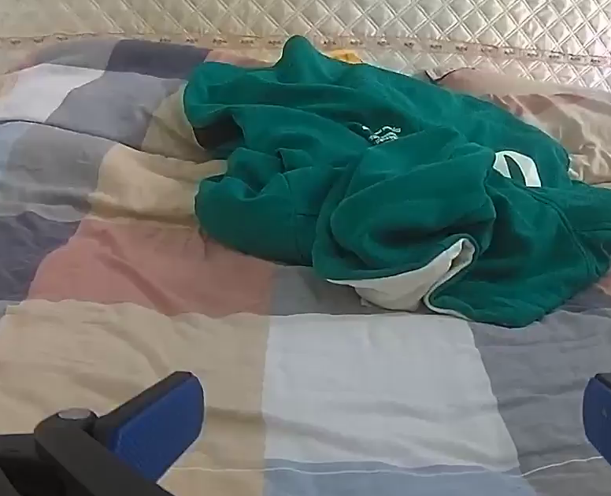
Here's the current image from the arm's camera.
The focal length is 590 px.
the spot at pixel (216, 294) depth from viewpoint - 57.8 centimeters
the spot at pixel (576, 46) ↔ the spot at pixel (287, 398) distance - 118.6 centimeters
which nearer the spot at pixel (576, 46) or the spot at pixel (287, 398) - the spot at pixel (287, 398)
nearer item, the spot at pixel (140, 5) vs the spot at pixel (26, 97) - the spot at pixel (26, 97)
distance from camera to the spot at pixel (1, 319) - 51.6 centimeters
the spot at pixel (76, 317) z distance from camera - 52.9 centimeters
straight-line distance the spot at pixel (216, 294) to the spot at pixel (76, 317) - 14.1 centimeters
